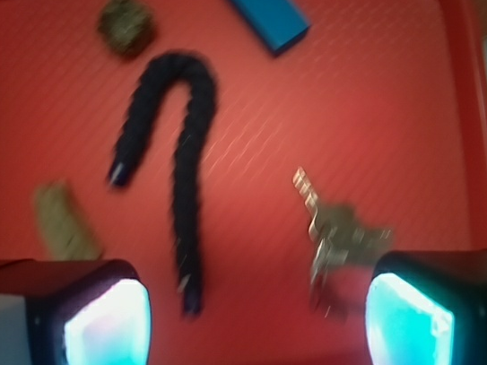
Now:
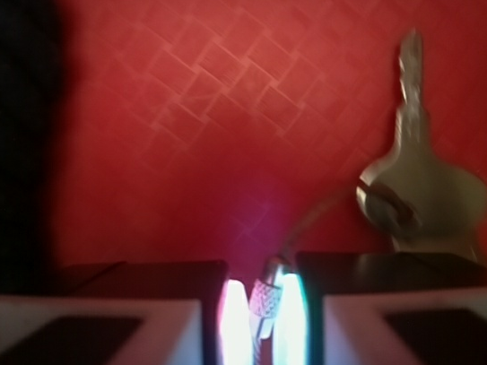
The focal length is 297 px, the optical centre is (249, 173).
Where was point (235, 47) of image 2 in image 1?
[261, 99]
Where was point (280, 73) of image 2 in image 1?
[277, 108]
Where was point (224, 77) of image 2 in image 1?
[257, 109]
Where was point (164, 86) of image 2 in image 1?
[236, 111]
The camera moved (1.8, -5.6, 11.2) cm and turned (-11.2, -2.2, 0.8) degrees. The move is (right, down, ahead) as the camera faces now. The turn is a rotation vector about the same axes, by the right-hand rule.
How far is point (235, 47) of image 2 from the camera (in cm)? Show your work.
Same point in image 1: (261, 99)
Lens distortion: small
Corrected for the turn = (261, 99) rotated by (11.2, 2.2, -0.8) degrees = (272, 33)
Disparity in x = 272 - 235 = 37 px
Pixels from centre = 272 - 249 = 23 px
Depth = (focal length · move right - pixels from centre · move ahead) / disparity = (297 · 1.8 - 23 · 11.2) / 37 = (534.6 - 257.6) / 37 = 277 / 37 = 7.5 cm
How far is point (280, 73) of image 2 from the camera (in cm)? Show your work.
Same point in image 1: (277, 108)
Lens distortion: small
Corrected for the turn = (277, 108) rotated by (11.2, 2.2, -0.8) degrees = (289, 43)
Disparity in y = 43 - 73 = -30 px
Pixels from centre = 43 - 173 = -130 px
Depth = (focal length · move down - pixels from centre · move ahead) / disparity = (297 · (-5.6) - (-130) · 11.2) / (-30) = (-1663.2 - (-1456)) / (-30) = -207.2 / (-30) = 6.9 cm
